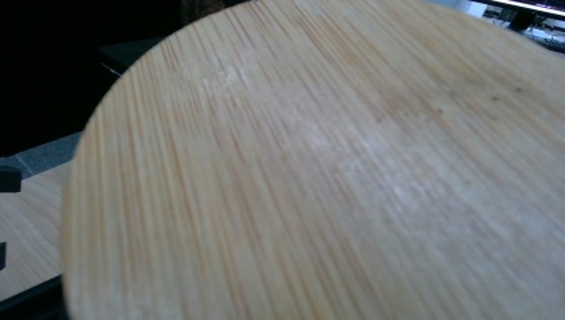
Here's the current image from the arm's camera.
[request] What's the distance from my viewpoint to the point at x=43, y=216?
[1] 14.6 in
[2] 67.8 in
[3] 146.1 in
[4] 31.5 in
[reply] [1] 14.6 in
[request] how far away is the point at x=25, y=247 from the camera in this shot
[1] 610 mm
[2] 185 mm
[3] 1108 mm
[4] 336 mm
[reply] [4] 336 mm
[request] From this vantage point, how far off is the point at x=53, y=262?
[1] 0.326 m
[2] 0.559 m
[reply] [1] 0.326 m
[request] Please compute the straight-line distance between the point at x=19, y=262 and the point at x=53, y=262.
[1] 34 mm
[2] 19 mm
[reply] [1] 34 mm
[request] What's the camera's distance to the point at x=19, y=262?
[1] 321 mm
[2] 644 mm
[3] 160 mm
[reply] [1] 321 mm
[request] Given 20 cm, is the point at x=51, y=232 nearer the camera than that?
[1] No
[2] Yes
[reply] [1] No
